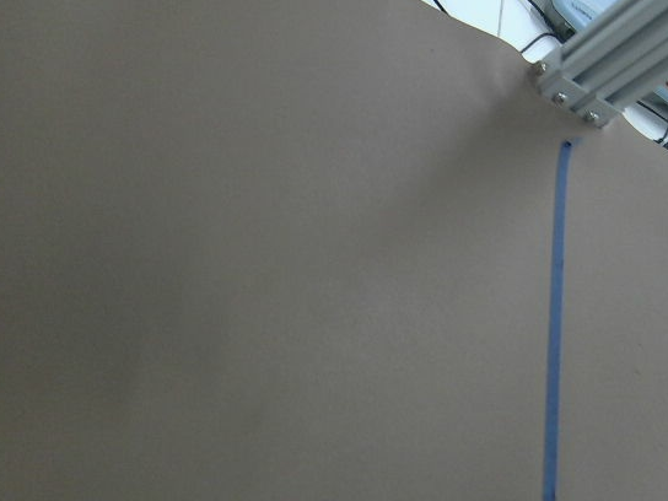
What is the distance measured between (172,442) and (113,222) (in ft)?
0.331

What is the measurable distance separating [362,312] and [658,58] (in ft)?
0.882

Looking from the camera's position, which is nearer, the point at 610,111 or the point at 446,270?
the point at 446,270

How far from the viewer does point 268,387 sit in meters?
0.263

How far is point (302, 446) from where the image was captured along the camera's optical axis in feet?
0.853

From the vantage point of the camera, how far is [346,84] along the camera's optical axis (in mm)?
353

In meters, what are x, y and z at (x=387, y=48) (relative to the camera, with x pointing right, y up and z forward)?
(0.035, 0.133, 0.379)

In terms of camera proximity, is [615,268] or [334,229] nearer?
[334,229]

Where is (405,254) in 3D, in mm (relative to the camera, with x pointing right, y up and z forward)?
(41, -2, 326)

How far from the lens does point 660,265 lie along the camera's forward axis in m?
0.427

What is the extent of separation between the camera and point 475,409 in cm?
30.9

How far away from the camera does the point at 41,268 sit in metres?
0.240

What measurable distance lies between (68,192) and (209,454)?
5.17 inches

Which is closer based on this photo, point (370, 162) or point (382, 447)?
point (382, 447)

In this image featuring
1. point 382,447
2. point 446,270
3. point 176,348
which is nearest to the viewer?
point 176,348

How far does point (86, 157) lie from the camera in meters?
0.265

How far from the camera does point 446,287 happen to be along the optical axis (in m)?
0.330

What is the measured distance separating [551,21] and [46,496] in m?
0.679

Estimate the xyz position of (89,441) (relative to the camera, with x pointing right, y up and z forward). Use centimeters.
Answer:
(-9.7, -7.6, 22.5)

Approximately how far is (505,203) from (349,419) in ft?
0.609

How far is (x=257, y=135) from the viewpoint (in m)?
0.311

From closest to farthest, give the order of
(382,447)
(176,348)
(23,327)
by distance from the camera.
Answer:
1. (23,327)
2. (176,348)
3. (382,447)

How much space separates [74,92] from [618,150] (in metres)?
0.394
